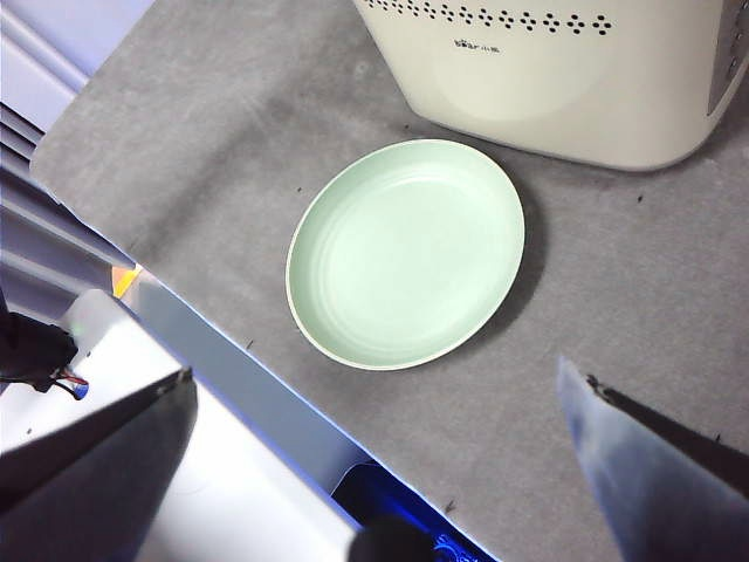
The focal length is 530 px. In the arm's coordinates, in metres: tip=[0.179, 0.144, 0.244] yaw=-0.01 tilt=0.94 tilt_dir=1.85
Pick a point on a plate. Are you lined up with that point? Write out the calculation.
Plate: pixel (404, 251)
Going straight down, the gripper lands at: (520, 498)
Gap right in the picture: about -0.069 m
Gap up in the picture: about 0.188 m
Picture right, in the arm's axes = (cos(yaw), sin(yaw)) = (cos(-0.01), sin(-0.01)) = (1.000, -0.010)
Picture up, in the arm's axes = (-sin(yaw), cos(yaw)) = (0.010, 1.000)
Move = gap right * picture right + gap up * picture up = -0.069 * (1.000, -0.010) + 0.188 * (0.010, 1.000) = (-0.067, 0.189) m
Target = tip + move = (0.179, 0.144) + (-0.067, 0.189) = (0.112, 0.333) m
Distance to move = sqrt((-0.067)^2 + 0.189^2) = 0.201 m
Lined up (within 0.02 m)? 0.201 >= 0.02, so no
